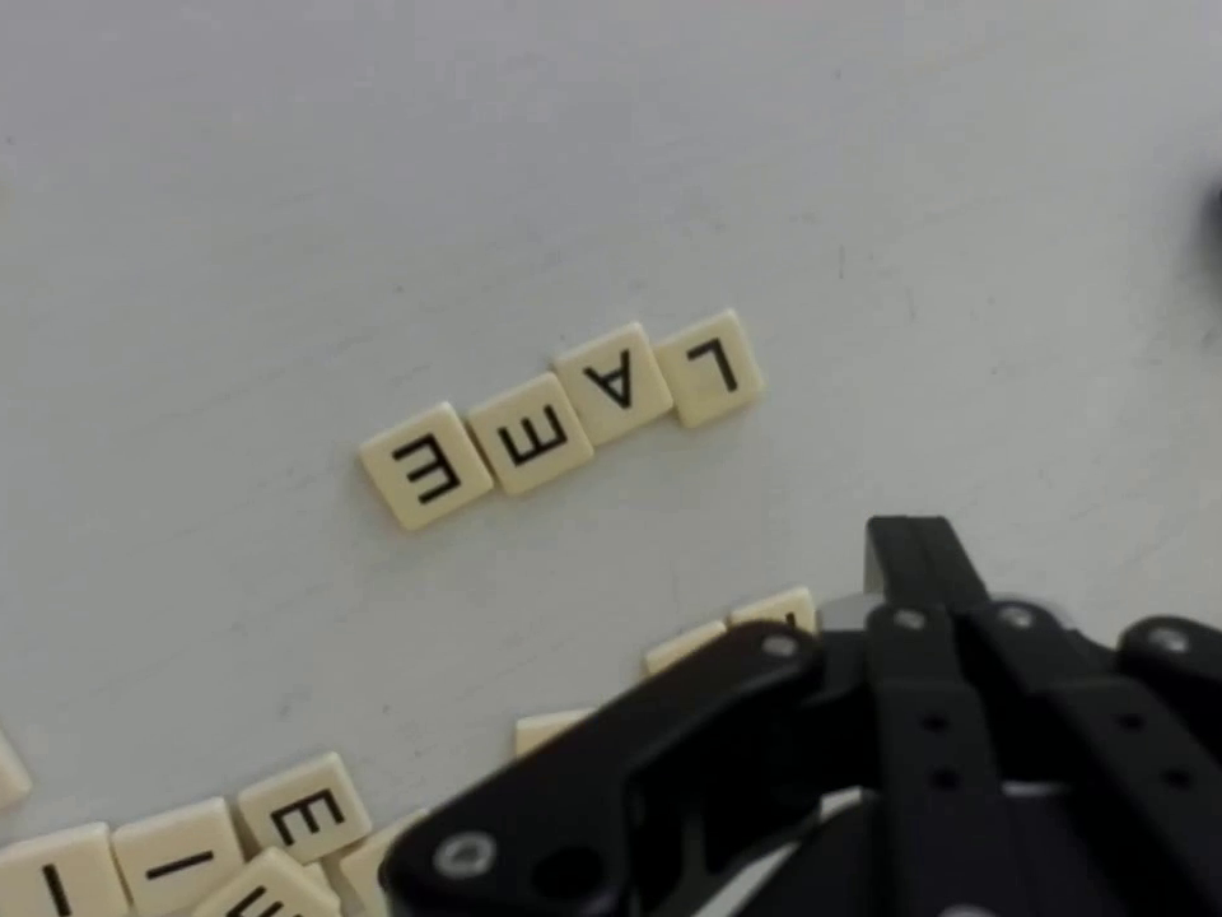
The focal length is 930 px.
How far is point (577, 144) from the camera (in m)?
0.175
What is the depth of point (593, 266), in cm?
18.0
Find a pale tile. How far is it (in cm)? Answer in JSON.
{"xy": [528, 428], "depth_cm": 17.9}
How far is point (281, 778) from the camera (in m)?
0.178
